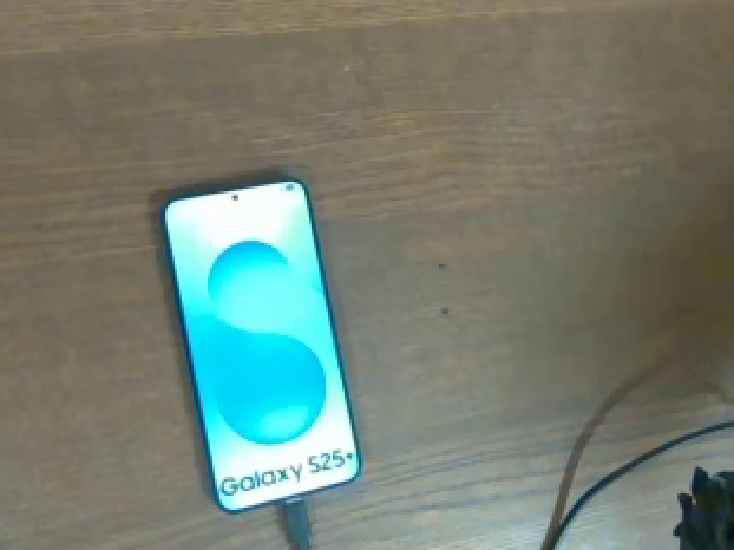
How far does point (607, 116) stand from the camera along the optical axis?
45.5 centimetres

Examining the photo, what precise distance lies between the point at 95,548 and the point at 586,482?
10.38 inches

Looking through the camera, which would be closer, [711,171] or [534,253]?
[534,253]

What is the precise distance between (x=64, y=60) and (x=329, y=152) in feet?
0.463

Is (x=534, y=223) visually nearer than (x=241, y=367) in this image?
No

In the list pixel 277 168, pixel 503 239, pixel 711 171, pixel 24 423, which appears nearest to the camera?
pixel 24 423

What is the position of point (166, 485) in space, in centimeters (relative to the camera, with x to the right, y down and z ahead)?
(-9.9, 10.3, 37.9)

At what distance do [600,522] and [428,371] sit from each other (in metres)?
0.134

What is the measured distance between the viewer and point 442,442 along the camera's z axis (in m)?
0.419

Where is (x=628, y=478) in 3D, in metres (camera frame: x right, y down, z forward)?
(0.149, 0.116, 0.448)

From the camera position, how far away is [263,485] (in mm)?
383

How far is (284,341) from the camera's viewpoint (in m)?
0.387

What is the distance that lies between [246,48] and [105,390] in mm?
189

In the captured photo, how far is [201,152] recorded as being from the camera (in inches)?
15.34

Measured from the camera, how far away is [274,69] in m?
0.401

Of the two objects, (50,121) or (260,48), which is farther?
(260,48)

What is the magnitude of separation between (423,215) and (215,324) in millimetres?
127

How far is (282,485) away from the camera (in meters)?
0.386

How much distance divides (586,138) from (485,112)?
2.57 inches

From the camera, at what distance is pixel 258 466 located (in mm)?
383

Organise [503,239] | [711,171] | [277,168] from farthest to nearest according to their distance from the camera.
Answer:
[711,171] > [503,239] > [277,168]

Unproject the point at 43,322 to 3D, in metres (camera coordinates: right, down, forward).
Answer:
(-0.156, 0.023, 0.366)

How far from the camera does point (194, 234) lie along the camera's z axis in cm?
37.7
